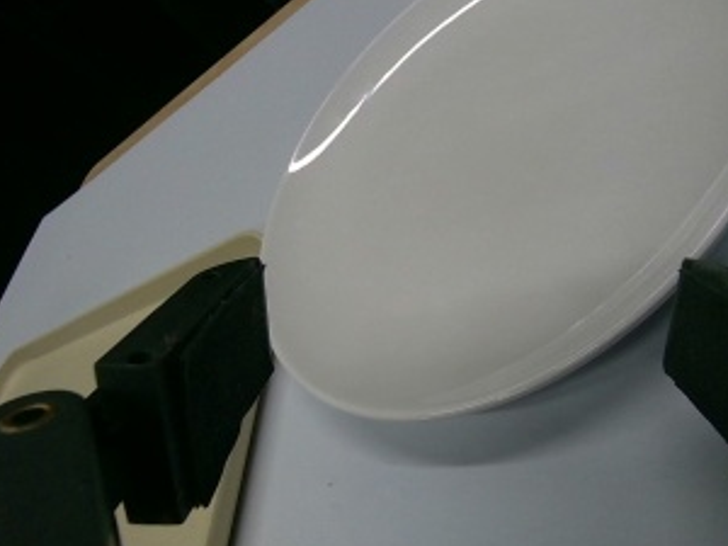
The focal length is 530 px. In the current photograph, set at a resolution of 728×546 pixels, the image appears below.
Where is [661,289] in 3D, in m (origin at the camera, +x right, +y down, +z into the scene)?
(0.062, 0.004, 0.104)

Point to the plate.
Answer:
(527,183)

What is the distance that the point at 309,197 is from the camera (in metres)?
0.240

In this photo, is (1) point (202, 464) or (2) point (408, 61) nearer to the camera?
(1) point (202, 464)

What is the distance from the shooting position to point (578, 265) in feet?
0.441

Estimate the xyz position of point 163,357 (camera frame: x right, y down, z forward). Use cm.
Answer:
(-2.4, 1.0, 6.8)

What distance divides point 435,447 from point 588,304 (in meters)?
0.061

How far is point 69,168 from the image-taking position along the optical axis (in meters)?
1.286

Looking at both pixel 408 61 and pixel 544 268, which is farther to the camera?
pixel 408 61

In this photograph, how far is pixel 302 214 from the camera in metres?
0.236

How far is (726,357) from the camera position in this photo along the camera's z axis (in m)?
0.070

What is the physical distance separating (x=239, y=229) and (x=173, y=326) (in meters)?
0.245

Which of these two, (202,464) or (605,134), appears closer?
(202,464)

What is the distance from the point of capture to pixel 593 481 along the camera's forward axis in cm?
11.7

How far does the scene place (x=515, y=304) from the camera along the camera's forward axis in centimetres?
14.3

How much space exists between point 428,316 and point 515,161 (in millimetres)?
60

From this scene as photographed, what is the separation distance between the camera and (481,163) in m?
0.184

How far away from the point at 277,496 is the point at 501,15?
0.205 metres
